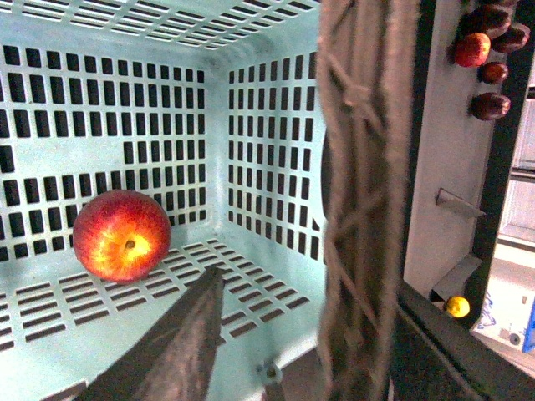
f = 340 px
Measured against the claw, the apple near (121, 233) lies left.
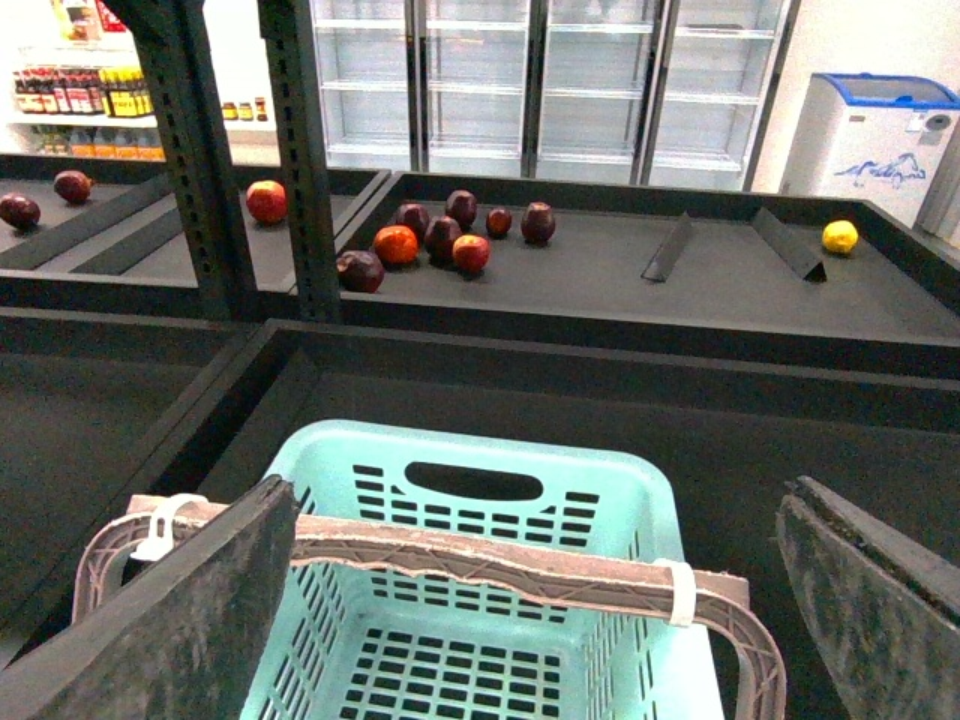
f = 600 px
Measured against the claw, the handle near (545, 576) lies right.
